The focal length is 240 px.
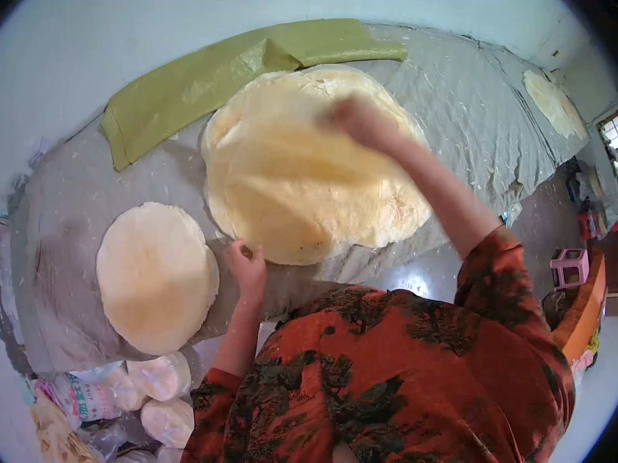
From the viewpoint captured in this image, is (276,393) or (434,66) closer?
(276,393)

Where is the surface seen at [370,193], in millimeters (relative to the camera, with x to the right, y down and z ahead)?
(141, -88, 526)

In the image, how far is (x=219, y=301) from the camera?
19.51 inches

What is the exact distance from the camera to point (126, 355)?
448mm

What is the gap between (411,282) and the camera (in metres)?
1.283

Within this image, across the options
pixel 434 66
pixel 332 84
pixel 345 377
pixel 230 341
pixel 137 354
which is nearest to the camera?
pixel 345 377

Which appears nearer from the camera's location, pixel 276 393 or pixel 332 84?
pixel 276 393

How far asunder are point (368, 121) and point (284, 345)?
1.003 feet

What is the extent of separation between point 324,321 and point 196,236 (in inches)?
14.57

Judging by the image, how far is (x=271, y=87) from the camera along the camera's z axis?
23.00 inches

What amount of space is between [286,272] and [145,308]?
36.5cm

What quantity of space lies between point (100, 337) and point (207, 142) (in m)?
0.647

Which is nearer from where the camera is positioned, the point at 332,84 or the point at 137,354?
the point at 137,354

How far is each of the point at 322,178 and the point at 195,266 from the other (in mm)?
353

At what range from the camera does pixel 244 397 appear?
0.222 meters

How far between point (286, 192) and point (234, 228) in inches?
5.68

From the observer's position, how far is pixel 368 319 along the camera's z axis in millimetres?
291

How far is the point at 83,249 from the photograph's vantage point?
49.1 cm

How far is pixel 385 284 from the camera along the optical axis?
125.2 centimetres

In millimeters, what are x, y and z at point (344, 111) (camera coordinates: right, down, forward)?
(48, -154, 276)

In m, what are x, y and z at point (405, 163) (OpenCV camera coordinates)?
(0.119, -0.084, 0.270)

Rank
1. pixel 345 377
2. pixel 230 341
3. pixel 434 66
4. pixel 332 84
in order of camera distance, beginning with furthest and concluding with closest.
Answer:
pixel 434 66 → pixel 332 84 → pixel 230 341 → pixel 345 377

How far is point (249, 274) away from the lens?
40.8 centimetres
